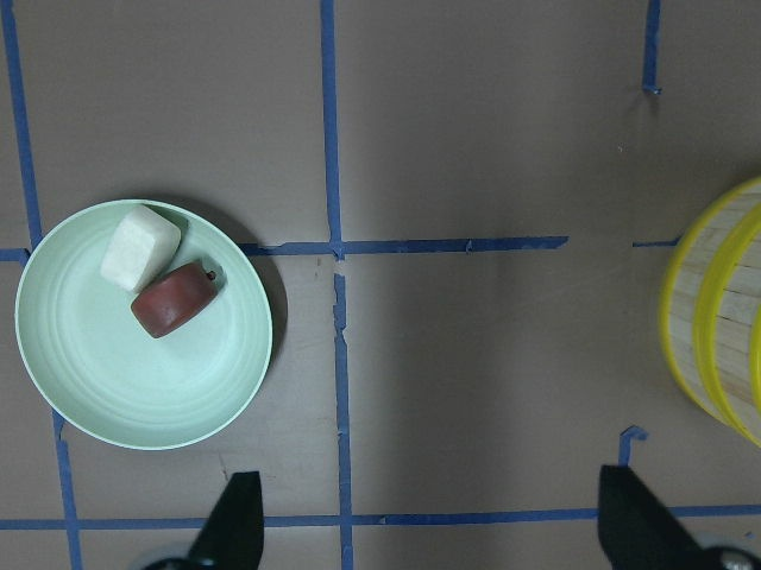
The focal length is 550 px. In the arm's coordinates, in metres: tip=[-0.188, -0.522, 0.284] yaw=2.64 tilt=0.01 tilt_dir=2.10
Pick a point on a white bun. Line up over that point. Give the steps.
White bun: at (138, 246)
Where the gripper would land: (397, 314)
Gap right in the picture ≈ -0.187 m
Gap up in the picture ≈ 0.062 m
Picture right, in the arm's axes = (cos(yaw), sin(yaw)) = (cos(2.64), sin(2.64)) = (-0.877, 0.481)
Picture up, in the arm's axes = (-sin(yaw), cos(yaw)) = (-0.481, -0.877)
Move = gap right × picture right + gap up × picture up = -0.187 × (-0.877, 0.481) + 0.062 × (-0.481, -0.877) = (0.134, -0.144) m
Goal = tip + move = (-0.188, -0.522) + (0.134, -0.144) = (-0.054, -0.666) m
Distance to move = √(0.134² + (-0.144)²) = 0.197 m
Lined up before moving (within 0.02 m)? 0.197 ≥ 0.02, so no
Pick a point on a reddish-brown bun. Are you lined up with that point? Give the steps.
Reddish-brown bun: at (174, 301)
Where the gripper would land: (397, 314)
Gap right in the picture ≈ -0.165 m
Gap up in the picture ≈ 0.021 m
Picture right, in the arm's axes = (cos(yaw), sin(yaw)) = (cos(2.64), sin(2.64)) = (-0.877, 0.481)
Picture up, in the arm's axes = (-sin(yaw), cos(yaw)) = (-0.481, -0.877)
Move = gap right × picture right + gap up × picture up = -0.165 × (-0.877, 0.481) + 0.021 × (-0.481, -0.877) = (0.135, -0.098) m
Goal = tip + move = (-0.188, -0.522) + (0.135, -0.098) = (-0.053, -0.620) m
Distance to move = √(0.135² + (-0.098)²) = 0.167 m
Lined up (within 0.02 m)? 0.167 ≥ 0.02, so no
